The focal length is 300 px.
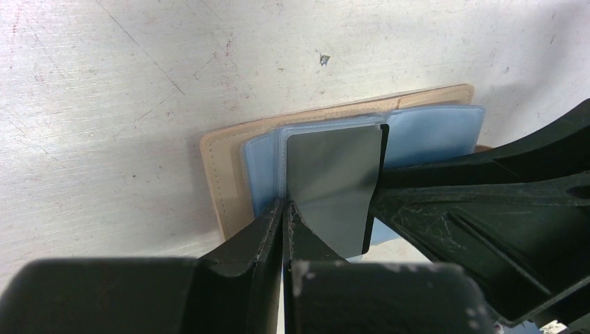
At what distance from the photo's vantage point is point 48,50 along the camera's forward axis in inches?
3.60

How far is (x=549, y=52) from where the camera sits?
19.6 centimetres

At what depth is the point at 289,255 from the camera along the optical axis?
8.0cm

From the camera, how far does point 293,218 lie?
0.112 metres

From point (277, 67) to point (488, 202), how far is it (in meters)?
0.109

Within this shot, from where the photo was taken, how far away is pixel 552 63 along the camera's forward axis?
0.202 metres

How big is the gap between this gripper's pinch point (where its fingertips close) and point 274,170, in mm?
19

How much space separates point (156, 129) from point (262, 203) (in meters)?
0.059

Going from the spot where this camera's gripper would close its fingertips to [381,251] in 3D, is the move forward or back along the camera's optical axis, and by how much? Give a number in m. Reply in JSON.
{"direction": "forward", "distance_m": 0.075}

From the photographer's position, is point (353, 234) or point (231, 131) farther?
point (353, 234)

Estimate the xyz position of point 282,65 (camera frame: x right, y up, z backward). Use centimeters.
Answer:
(-0.4, 4.4, -12.5)

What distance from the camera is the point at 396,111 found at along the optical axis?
158 mm

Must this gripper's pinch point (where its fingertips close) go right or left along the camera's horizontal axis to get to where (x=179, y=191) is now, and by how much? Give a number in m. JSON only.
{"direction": "left", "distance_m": 0.045}

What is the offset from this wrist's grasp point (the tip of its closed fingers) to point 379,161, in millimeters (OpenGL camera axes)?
(51, 22, -12)

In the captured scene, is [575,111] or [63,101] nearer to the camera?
[63,101]

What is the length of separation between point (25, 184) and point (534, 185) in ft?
0.653

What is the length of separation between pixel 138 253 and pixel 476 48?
0.206 m

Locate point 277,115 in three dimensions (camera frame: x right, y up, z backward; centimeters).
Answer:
(-0.7, 2.5, -13.5)

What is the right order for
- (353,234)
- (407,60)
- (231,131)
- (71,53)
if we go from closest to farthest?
(71,53) → (231,131) → (407,60) → (353,234)

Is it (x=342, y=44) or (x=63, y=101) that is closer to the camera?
(x=63, y=101)

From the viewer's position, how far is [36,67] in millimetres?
92

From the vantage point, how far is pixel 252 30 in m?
0.114

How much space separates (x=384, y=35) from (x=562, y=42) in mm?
149

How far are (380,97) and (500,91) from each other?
3.89 inches

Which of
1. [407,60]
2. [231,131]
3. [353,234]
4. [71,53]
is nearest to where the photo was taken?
[71,53]

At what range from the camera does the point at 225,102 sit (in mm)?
122

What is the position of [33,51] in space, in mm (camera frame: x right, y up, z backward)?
(-79, 36, -90)
